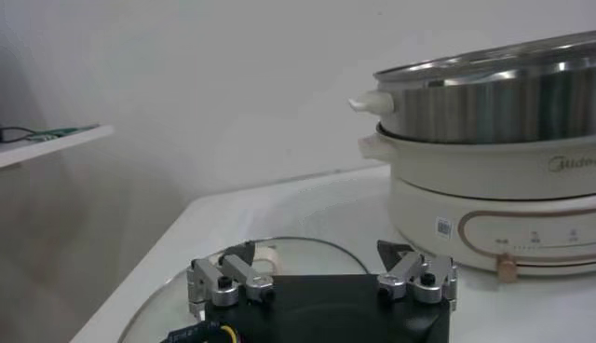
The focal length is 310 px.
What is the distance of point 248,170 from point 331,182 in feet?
0.667

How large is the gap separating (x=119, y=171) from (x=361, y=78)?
0.614 metres

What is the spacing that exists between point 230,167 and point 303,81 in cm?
26.3

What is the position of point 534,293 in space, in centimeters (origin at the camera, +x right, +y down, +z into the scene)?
(22.8, 11.6, 29.6)

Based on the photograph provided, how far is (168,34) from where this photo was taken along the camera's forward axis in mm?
644

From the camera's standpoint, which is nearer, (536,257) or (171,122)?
(536,257)

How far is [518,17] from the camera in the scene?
612 millimetres

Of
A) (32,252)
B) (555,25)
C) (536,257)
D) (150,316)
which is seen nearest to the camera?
(536,257)

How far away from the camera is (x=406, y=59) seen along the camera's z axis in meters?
0.647

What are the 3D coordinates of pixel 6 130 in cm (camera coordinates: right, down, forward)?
(-66.7, -9.8, 68.5)

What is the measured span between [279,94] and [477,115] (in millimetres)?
471

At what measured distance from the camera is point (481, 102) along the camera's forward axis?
0.881 ft

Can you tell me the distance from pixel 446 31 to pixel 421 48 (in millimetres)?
58

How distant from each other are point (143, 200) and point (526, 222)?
2.546ft

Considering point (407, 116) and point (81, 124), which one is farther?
point (81, 124)

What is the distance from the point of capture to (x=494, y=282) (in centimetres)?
31.8

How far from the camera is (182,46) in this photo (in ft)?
2.137

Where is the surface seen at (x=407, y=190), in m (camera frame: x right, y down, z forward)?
(0.131, 0.020, 0.375)

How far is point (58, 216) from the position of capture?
78.5 cm

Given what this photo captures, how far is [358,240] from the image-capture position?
1.455 feet

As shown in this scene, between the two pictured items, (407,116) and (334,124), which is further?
(334,124)

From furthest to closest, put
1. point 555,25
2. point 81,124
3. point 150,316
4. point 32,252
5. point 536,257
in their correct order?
1. point 32,252
2. point 81,124
3. point 555,25
4. point 150,316
5. point 536,257

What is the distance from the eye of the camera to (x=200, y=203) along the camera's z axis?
27.72 inches
